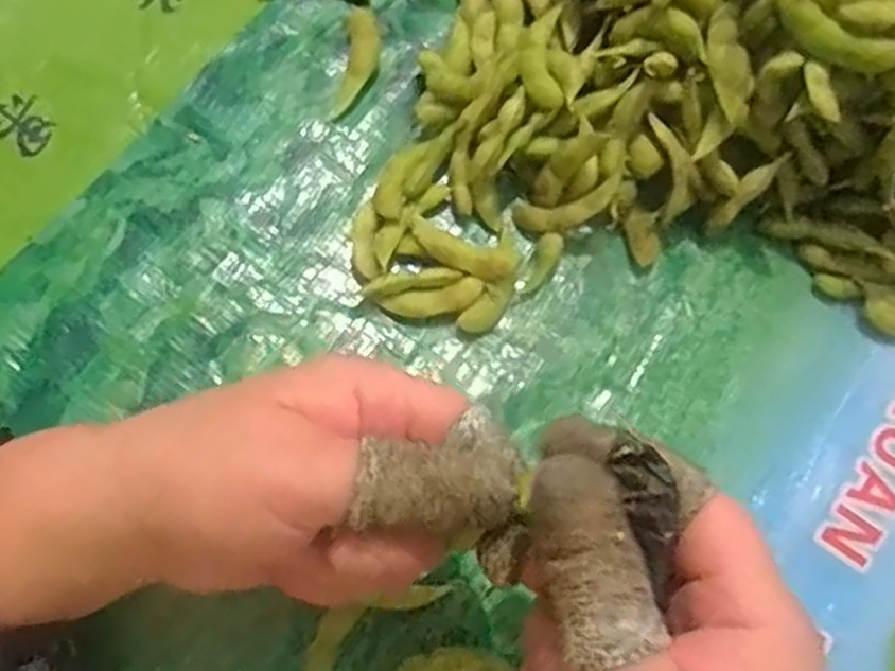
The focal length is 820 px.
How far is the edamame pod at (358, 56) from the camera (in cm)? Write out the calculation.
Endpoints: (356, 6), (339, 118)
True size ≈ 5.1 cm
Apparent size = √((356 - 339)² + (118 - 6)²) = 113 px
Distance from the camera = focal length · true size / apparent size = 820 · 5.1 / 113 = 37.0 cm
